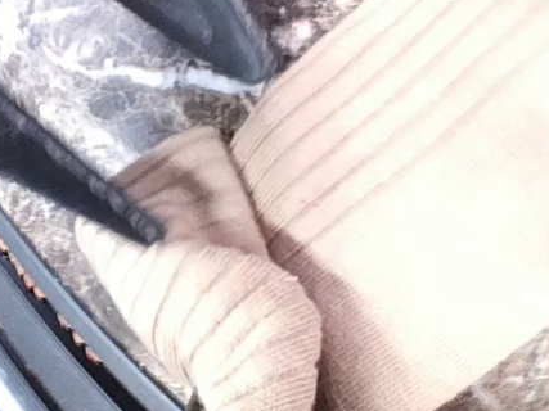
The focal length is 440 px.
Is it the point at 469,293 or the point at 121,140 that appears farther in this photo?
the point at 121,140

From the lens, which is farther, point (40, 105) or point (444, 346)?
point (40, 105)

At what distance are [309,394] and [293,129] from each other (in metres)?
0.056

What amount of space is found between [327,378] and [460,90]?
0.066 metres

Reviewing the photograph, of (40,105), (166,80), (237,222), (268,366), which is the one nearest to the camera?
(268,366)

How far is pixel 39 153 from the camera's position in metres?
0.058

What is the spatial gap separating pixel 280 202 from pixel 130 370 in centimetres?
6.7

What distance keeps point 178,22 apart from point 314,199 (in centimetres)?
5.2

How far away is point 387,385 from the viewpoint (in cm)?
8.4

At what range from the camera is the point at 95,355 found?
0.123m

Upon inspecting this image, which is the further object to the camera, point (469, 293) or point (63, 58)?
point (63, 58)

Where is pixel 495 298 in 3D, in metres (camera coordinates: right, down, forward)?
(0.045, 0.019, 0.080)

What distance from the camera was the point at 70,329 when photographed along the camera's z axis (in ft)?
0.423

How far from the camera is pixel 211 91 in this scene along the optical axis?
0.111 meters

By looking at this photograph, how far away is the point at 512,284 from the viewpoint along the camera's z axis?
7.9 centimetres

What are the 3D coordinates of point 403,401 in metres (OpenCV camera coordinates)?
(0.027, 0.040, 0.082)

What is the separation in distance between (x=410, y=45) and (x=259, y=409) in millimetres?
78

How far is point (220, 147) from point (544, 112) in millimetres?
72

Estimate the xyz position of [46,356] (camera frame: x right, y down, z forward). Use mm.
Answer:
(-77, 53, 131)

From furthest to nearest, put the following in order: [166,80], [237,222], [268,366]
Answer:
[166,80]
[237,222]
[268,366]

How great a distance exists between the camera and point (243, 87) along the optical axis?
0.351 feet

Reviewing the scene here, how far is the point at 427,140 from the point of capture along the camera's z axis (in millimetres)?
87

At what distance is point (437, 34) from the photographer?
0.285 ft
